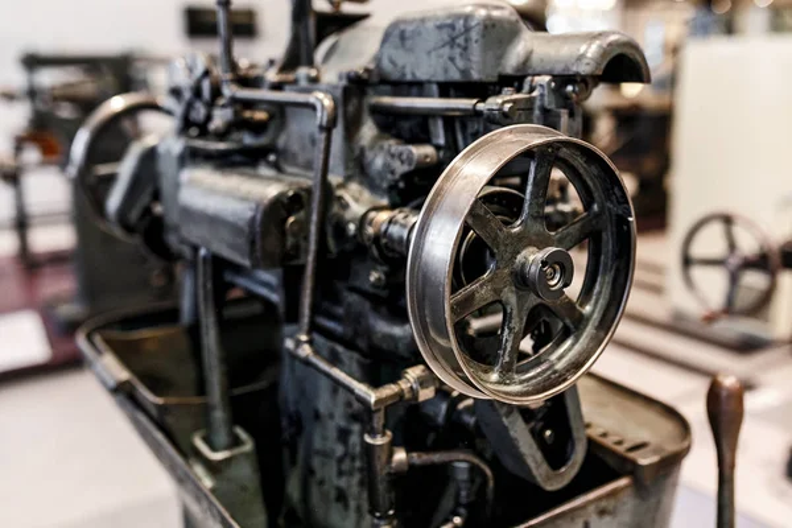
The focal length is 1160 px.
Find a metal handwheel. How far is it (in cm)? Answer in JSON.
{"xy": [518, 265], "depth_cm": 115.9}
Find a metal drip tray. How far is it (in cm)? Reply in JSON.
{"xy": [176, 364], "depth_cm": 180.7}
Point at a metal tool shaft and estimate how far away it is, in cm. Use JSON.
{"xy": [213, 357], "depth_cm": 156.6}
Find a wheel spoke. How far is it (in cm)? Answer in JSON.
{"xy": [512, 335], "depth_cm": 117.6}
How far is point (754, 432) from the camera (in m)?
2.176
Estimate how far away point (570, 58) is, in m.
1.233
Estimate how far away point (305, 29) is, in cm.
152.3
